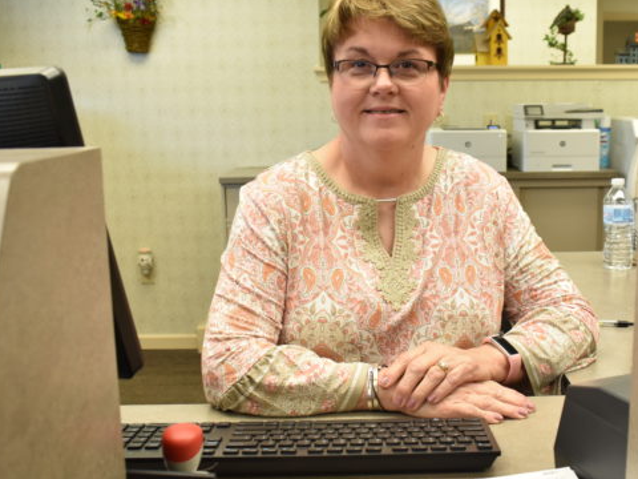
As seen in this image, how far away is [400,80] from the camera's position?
56.6 inches

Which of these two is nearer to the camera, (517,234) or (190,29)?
(517,234)

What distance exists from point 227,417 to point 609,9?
10307mm

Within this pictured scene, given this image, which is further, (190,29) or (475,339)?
(190,29)

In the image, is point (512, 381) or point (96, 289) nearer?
point (96, 289)

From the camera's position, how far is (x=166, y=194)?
4.31 m

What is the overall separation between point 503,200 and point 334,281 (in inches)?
15.3

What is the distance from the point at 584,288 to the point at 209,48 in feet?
8.83

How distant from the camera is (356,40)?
1.43 m

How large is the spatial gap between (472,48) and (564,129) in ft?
4.06

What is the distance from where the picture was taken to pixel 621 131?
12.3 ft

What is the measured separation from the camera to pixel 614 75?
162 inches

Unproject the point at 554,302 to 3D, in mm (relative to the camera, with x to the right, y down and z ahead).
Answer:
(441, 118, 1441)

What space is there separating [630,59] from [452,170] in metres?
11.0

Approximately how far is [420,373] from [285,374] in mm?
210

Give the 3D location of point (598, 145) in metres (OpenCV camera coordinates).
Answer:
(1.38, -0.46, 3.78)

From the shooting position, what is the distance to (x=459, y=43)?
15.7ft

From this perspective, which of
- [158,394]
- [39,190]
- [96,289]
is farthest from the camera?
[158,394]

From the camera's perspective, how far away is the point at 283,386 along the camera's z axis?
122 centimetres

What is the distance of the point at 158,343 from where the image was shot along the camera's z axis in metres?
4.40

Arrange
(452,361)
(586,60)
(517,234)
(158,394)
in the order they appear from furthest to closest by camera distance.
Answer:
(586,60) → (158,394) → (517,234) → (452,361)

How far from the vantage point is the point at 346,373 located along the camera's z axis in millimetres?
1231

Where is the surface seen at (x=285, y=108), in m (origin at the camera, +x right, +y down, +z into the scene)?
(-0.17, -0.69, 4.17)
